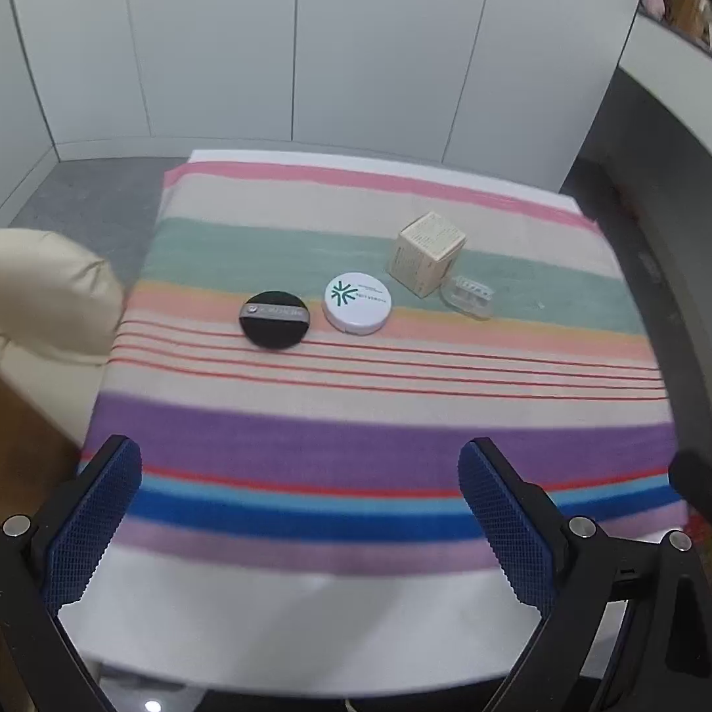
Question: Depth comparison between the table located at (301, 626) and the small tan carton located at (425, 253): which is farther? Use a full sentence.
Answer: Of the table located at (301, 626) and the small tan carton located at (425, 253), the more distant from the viewpoint is the small tan carton.

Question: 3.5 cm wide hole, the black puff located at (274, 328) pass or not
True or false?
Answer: false

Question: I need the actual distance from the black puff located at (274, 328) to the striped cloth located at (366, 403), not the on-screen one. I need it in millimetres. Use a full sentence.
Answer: A straight line from the black puff located at (274, 328) to the striped cloth located at (366, 403) would be 92 mm long.

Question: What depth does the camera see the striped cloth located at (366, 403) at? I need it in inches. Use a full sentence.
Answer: The striped cloth located at (366, 403) has a depth from the camera of 11.7 in.

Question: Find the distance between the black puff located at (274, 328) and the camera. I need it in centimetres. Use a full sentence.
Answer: From the viewpoint of this photo, the black puff located at (274, 328) is 31.7 cm away.

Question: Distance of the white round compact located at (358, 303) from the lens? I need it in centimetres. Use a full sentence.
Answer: In this image, the depth of the white round compact located at (358, 303) is roughly 32.7 cm.

